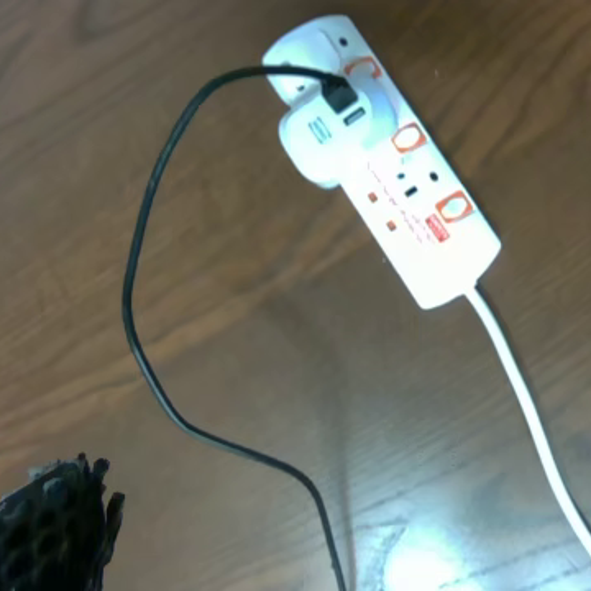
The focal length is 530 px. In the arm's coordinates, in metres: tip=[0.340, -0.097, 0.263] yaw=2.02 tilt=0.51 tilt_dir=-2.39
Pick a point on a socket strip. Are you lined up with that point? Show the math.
Socket strip: pixel (409, 196)
Going straight down, the gripper lands at: (418, 366)
Error right in the image ≈ -0.004 m
Error up in the image ≈ 0.110 m
Image right, in the arm's axes = (cos(yaw), sin(yaw)) = (cos(2.02), sin(2.02)) = (-0.434, 0.901)
Image up, in the arm's axes = (-sin(yaw), cos(yaw)) = (-0.901, -0.434)
Move = error right × image right + error up × image up = -0.004 × (-0.434, 0.901) + 0.110 × (-0.901, -0.434) = (-0.097, -0.051) m
New position = tip + move = (0.340, -0.097) + (-0.097, -0.051) = (0.243, -0.148) m
Length of the move = √((-0.097)² + (-0.051)²) = 0.110 m
Lined up (within 0.02 m)? 0.110 ≥ 0.02, so no
